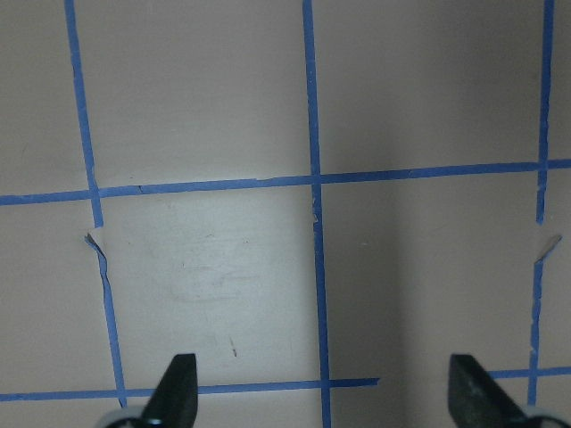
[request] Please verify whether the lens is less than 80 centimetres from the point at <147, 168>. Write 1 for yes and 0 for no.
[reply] 1
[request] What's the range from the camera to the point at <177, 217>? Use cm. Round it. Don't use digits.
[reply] forty-five centimetres
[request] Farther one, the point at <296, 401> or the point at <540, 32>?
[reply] the point at <296, 401>
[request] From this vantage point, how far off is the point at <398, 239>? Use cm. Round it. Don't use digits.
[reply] forty-six centimetres
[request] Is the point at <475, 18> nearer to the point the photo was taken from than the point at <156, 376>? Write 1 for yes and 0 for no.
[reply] 1
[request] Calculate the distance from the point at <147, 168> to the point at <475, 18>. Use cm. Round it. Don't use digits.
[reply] thirty-seven centimetres
